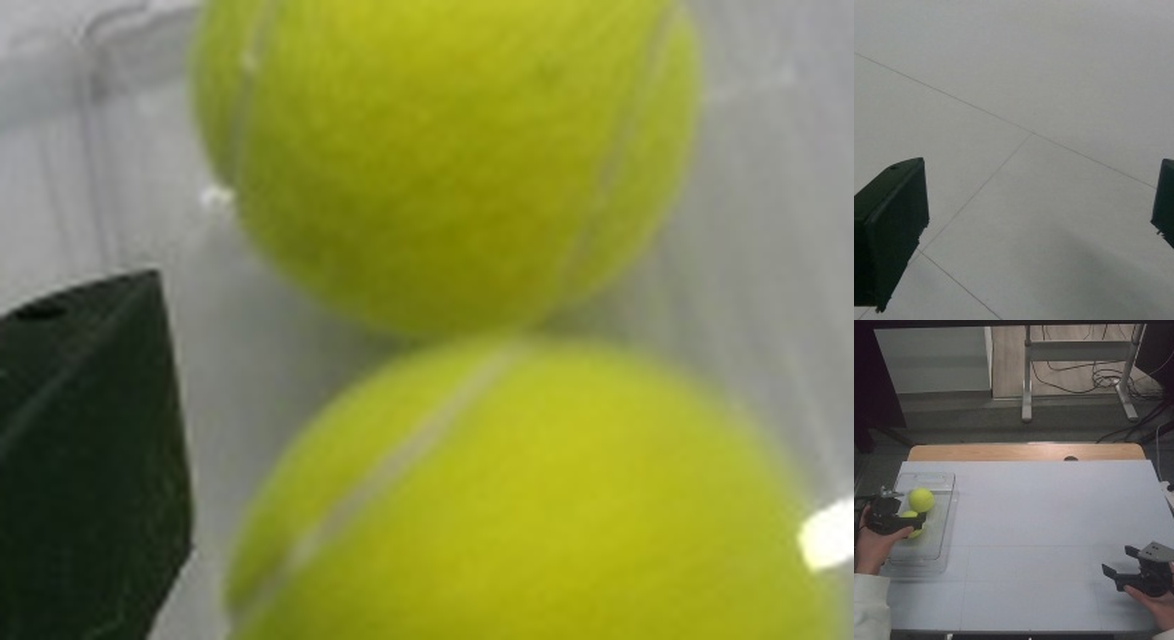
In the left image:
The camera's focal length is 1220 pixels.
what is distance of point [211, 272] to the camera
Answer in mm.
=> About 209 millimeters.
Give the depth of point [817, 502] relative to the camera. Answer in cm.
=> About 17.2 centimeters.
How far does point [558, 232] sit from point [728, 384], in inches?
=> About 1.8 inches.
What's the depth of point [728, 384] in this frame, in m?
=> About 0.183 meters.
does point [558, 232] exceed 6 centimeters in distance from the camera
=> Yes.
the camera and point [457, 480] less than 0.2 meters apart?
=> Yes.
